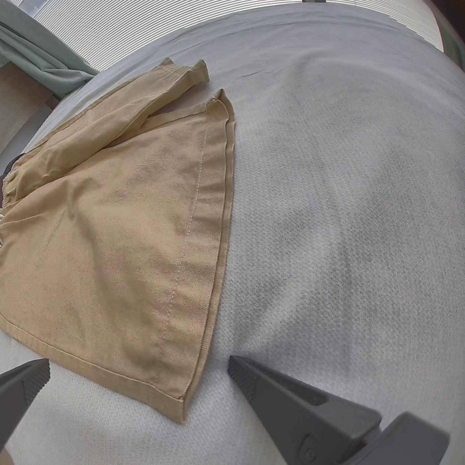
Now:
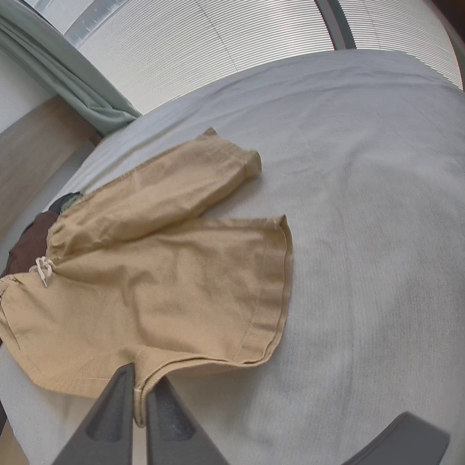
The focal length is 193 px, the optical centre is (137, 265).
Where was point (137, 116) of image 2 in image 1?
[95, 74]
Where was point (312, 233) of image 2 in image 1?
[264, 117]
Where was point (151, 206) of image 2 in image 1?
[91, 132]
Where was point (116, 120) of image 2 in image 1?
[72, 79]
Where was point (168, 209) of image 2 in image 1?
[107, 130]
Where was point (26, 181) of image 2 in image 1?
out of view
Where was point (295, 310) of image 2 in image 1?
[253, 190]
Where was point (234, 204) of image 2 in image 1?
[178, 112]
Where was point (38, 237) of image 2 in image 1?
out of view
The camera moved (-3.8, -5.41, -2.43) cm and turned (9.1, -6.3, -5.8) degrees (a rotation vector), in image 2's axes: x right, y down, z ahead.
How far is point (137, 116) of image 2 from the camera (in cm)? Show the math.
Match in image 1: (95, 74)
Lens distortion: too large to triangulate
Estimated depth ≈ 106.0 cm
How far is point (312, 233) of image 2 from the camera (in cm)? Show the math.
Match in image 1: (264, 117)
Lens distortion: too large to triangulate
Estimated depth ≈ 13.3 cm
